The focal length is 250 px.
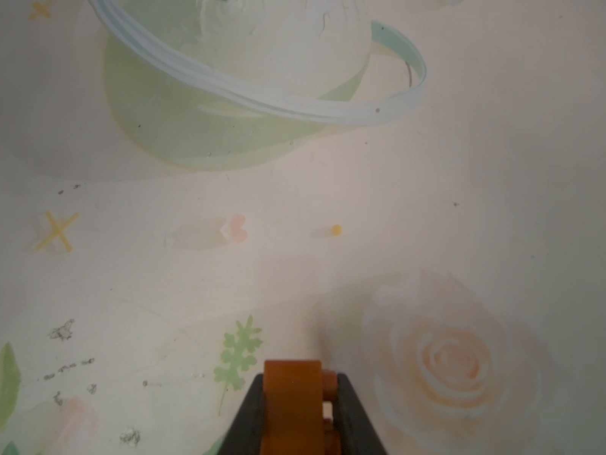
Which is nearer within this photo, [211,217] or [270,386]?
[270,386]

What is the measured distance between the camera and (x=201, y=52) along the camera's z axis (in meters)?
0.20

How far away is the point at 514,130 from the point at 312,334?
0.18 meters

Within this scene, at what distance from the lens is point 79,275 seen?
0.16m

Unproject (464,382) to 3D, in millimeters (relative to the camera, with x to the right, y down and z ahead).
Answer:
(83, 75, 130)

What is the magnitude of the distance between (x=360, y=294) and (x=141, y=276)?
5.23 inches

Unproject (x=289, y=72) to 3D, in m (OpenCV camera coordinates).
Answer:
(-0.010, -0.105, 0.190)

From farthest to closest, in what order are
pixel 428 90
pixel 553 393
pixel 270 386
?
pixel 428 90 → pixel 553 393 → pixel 270 386

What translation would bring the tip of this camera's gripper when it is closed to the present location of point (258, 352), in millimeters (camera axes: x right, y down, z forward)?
(-24, 10, 45)

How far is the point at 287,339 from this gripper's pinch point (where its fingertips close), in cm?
4.7

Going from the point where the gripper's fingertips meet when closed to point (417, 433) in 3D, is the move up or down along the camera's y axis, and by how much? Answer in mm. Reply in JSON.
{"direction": "down", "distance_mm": 43}

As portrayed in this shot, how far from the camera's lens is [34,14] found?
0.22m

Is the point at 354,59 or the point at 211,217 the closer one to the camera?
the point at 211,217

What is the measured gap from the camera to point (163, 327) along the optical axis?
0.480 feet

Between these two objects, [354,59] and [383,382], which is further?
[354,59]

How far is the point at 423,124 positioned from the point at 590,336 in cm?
14.1

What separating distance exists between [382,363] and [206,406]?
9.8cm

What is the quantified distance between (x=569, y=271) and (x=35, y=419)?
310mm

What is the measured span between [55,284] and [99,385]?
65mm

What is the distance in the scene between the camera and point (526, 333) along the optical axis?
13.4 cm

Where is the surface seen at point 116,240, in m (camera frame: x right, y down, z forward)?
(-0.120, 0.008, 0.161)

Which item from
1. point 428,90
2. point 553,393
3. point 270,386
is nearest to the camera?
point 270,386

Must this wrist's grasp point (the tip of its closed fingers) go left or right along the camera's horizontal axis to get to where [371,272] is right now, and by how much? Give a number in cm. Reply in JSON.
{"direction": "right", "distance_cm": 4.0}

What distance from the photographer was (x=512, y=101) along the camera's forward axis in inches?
6.85

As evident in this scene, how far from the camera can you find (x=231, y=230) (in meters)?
0.16

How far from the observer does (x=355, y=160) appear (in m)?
0.17

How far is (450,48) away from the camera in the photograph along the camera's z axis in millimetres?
187
